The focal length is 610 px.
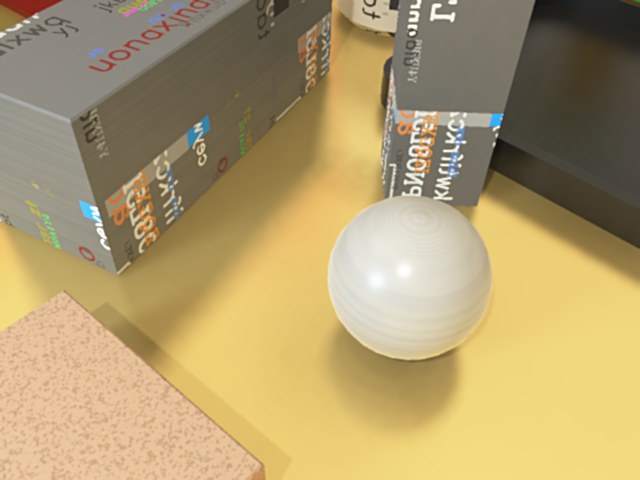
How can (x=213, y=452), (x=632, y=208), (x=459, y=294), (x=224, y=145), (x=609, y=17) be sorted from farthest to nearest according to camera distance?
(x=609, y=17), (x=224, y=145), (x=632, y=208), (x=459, y=294), (x=213, y=452)

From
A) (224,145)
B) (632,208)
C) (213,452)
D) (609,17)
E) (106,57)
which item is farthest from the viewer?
(609,17)

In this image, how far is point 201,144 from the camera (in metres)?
0.269

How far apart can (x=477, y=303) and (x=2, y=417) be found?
0.472ft

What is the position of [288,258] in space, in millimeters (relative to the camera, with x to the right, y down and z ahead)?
(-13, 8, 258)

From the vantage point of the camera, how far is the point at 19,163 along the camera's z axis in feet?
0.746

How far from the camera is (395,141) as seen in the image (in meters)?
0.259

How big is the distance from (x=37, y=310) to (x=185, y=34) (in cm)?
11.7

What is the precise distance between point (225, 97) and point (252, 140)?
0.040 m

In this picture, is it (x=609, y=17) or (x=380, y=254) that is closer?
(x=380, y=254)

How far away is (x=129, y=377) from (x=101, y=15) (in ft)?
0.494

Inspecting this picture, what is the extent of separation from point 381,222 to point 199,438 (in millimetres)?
85

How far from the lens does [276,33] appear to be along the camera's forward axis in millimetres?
294

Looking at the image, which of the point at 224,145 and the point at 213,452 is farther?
the point at 224,145

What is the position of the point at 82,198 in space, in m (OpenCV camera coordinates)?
(-0.086, -0.015, 0.222)

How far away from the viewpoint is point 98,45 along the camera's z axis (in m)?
0.230

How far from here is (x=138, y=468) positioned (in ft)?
0.532

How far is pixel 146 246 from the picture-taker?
0.258 metres

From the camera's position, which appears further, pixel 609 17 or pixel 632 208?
pixel 609 17

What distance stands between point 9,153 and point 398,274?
0.151 meters

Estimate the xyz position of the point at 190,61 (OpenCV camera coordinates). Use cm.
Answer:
(-5.1, -7.0, 24.0)

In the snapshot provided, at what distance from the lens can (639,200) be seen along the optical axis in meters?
0.262

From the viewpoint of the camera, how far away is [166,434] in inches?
6.65
